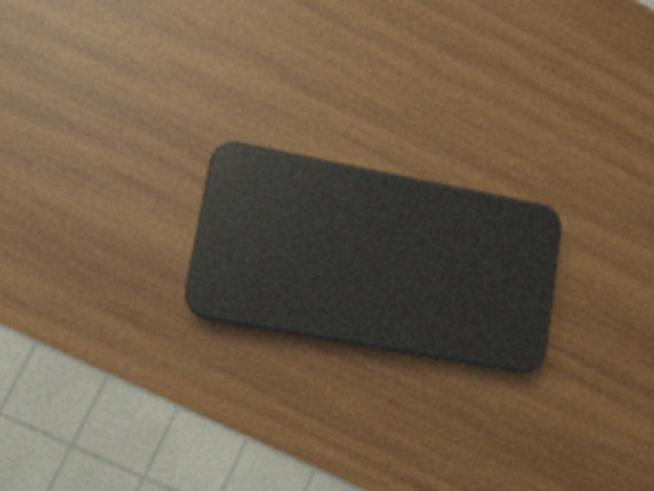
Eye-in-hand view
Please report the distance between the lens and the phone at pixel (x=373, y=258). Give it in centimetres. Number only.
33
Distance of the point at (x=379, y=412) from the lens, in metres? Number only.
0.33
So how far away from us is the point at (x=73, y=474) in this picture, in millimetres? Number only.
316
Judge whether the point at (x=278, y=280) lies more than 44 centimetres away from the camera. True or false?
false
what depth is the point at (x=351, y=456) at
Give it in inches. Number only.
13
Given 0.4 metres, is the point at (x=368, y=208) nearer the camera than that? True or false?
true
